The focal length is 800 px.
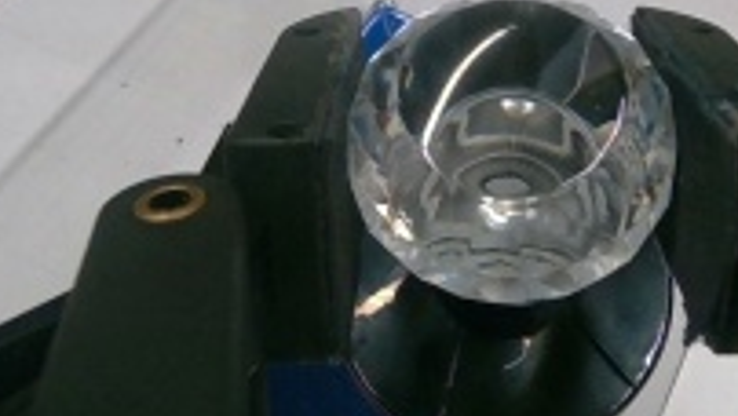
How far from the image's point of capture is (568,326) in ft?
0.35

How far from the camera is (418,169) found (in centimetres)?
8.9

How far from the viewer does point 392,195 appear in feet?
0.29

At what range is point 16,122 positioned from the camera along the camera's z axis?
0.26 m

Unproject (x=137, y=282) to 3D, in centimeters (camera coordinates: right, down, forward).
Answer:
(-1.9, 0.6, 7.0)

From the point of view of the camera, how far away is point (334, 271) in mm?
86

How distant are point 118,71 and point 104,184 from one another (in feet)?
0.13

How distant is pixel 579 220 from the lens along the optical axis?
0.284ft

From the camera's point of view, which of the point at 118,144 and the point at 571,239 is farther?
the point at 118,144

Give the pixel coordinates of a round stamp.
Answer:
(509,144)

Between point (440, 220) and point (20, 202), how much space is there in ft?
0.65

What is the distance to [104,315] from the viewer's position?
0.07 metres

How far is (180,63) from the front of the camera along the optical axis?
0.27m

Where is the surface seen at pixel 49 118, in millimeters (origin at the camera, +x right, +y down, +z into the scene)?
(-101, -29, 263)

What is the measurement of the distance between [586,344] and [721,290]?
2.6cm

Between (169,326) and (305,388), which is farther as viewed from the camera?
(305,388)

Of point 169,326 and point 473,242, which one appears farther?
point 473,242

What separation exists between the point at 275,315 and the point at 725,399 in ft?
0.52
